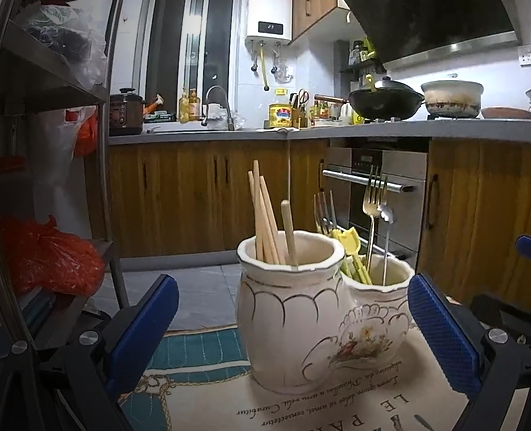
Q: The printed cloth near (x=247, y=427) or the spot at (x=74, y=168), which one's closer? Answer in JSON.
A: {"answer": "printed cloth near (x=247, y=427)"}
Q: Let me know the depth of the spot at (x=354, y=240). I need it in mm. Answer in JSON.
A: {"answer_mm": 277}
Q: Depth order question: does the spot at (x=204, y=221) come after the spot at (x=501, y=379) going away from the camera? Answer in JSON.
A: {"answer": true}
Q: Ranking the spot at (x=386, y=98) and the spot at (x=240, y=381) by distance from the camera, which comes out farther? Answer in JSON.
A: {"answer": "spot at (x=386, y=98)"}
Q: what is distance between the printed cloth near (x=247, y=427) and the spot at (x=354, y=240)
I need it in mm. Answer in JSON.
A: {"answer_mm": 204}
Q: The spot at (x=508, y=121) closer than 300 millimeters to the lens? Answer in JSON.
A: {"answer": false}
